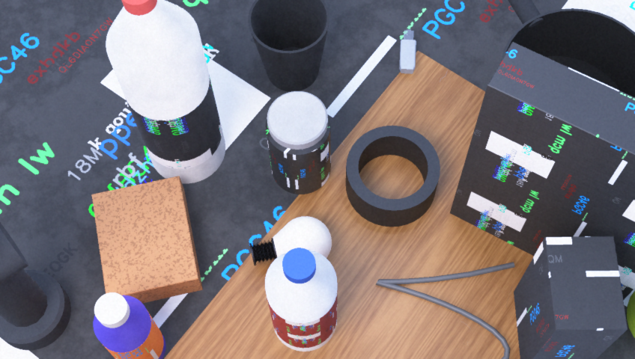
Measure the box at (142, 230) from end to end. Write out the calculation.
Physical span ≈ 12.8 cm
Edges: (134, 185), (155, 299)
Span in pixels = √((155 - 134)² + (299 - 185)²) = 116 px
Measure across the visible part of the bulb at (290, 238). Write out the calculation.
Physical span ≈ 8.7 cm
Edges: (249, 243), (330, 235)
Span in pixels = √((330 - 249)² + (243 - 235)²) = 81 px
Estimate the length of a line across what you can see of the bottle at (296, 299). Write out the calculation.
Physical span ≈ 6.5 cm
Edges: (267, 299), (336, 299)
Span in pixels = 336 - 267 = 69 px
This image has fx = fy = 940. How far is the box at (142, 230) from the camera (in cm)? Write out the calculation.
Distance from the camera = focal length · physical span / span in pixels = 940 · 12.8 / 116 = 103.7 cm
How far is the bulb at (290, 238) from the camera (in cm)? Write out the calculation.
Distance from the camera = focal length · physical span / span in pixels = 940 · 8.7 / 81 = 101.0 cm
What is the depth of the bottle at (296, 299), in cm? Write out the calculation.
Distance from the camera = focal length · physical span / span in pixels = 940 · 6.5 / 69 = 88.6 cm
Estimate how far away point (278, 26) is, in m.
1.110
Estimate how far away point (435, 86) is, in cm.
112.3
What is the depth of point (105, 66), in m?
1.145
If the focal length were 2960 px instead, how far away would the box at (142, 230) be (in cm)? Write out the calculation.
Distance from the camera = focal length · physical span / span in pixels = 2960 · 12.8 / 116 = 326.6 cm
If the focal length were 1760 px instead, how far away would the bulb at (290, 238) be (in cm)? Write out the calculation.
Distance from the camera = focal length · physical span / span in pixels = 1760 · 8.7 / 81 = 189.0 cm
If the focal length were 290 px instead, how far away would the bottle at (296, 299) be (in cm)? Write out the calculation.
Distance from the camera = focal length · physical span / span in pixels = 290 · 6.5 / 69 = 27.3 cm
